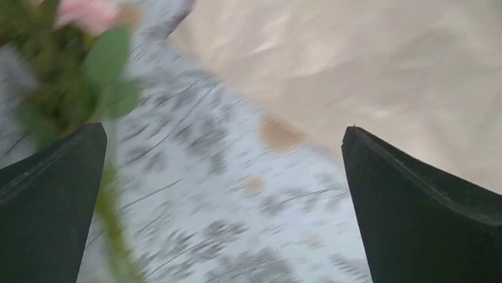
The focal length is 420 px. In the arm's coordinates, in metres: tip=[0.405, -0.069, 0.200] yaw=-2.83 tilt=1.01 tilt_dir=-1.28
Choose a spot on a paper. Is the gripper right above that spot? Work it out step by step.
Paper: at (397, 16)
Where the gripper would land: (223, 136)
Offset right in the image ≈ 0.147 m
Offset up in the image ≈ 0.101 m
Image right, in the arm's axes = (cos(yaw), sin(yaw)) = (cos(-2.83), sin(-2.83)) = (-0.952, -0.307)
Image up, in the arm's axes = (-sin(yaw), cos(yaw)) = (0.307, -0.952)
Move = offset right * image right + offset up * image up = 0.147 * (-0.952, -0.307) + 0.101 * (0.307, -0.952) = (-0.109, -0.141) m
Goal = tip + move = (0.405, -0.069) + (-0.109, -0.141) = (0.296, -0.210) m
Distance to move = sqrt((-0.109)^2 + (-0.141)^2) = 0.178 m
Lined up (within 0.02 m)? 0.178 >= 0.02, so no
